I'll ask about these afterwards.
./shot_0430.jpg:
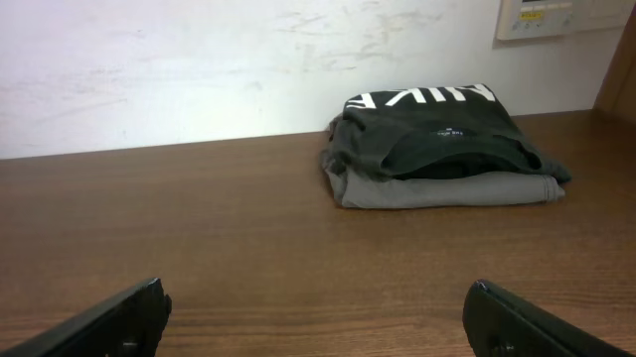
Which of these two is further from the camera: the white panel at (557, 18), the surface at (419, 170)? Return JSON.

{"result": "white panel at (557, 18)"}

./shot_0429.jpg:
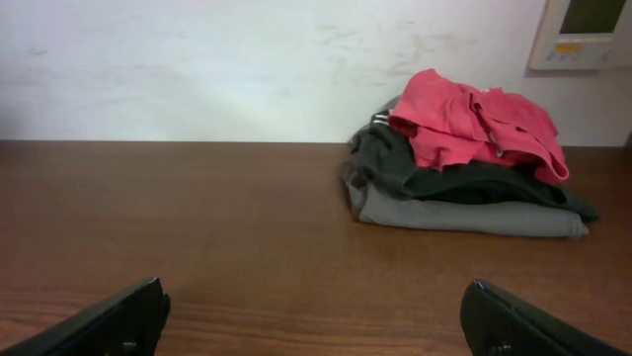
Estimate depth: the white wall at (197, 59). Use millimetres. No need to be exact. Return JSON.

{"result_mm": 568}

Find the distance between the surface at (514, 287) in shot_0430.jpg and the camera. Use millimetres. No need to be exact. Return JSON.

{"result_mm": 288}

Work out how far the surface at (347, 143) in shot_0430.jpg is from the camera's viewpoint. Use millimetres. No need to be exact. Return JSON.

{"result_mm": 408}

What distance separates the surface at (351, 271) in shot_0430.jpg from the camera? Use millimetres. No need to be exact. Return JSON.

{"result_mm": 318}

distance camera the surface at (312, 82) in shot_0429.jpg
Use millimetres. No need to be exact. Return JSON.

{"result_mm": 576}

